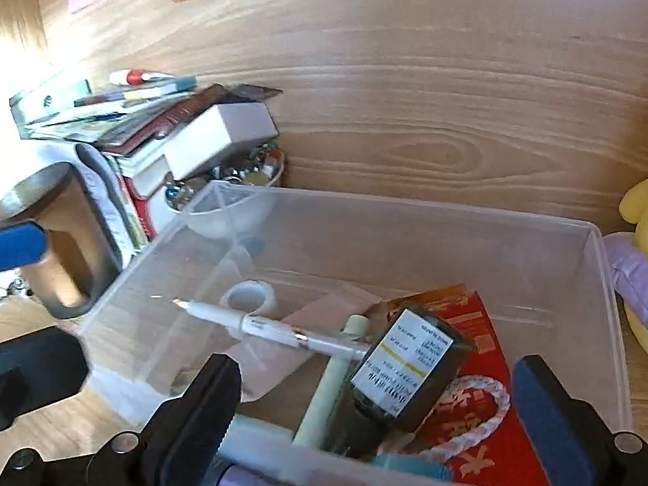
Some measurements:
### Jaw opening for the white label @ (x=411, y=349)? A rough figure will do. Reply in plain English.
About 0.03 m across.

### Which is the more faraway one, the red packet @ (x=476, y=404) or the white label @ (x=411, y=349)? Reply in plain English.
That's the red packet.

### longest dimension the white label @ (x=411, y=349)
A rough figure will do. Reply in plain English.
It's about 0.04 m long.

